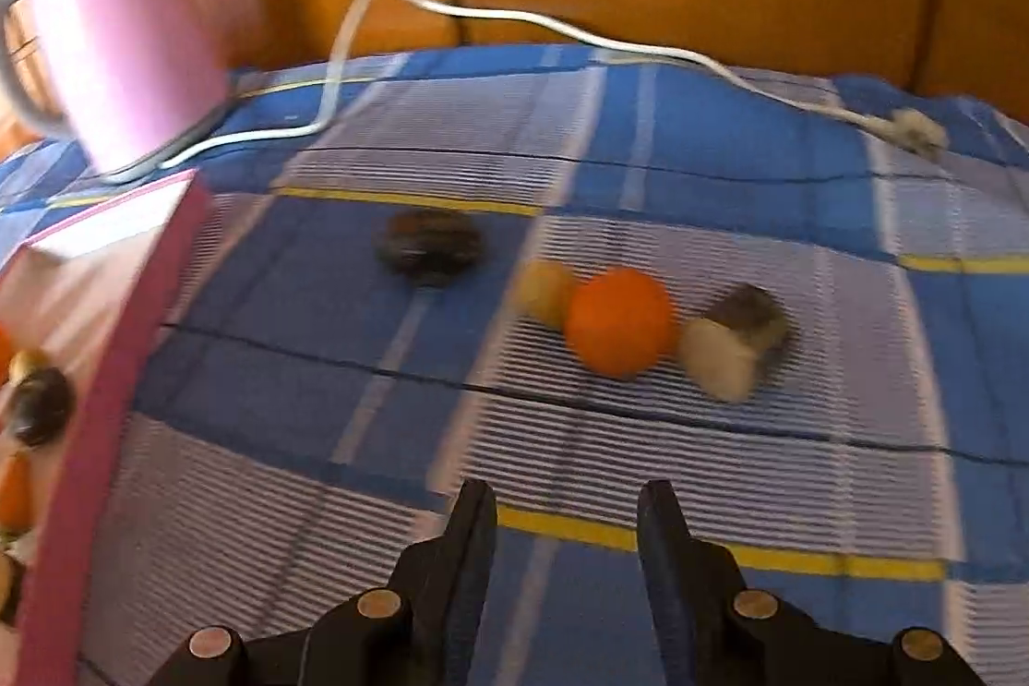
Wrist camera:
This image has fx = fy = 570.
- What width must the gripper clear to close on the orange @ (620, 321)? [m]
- 0.039 metres
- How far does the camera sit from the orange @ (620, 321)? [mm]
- 188 millimetres
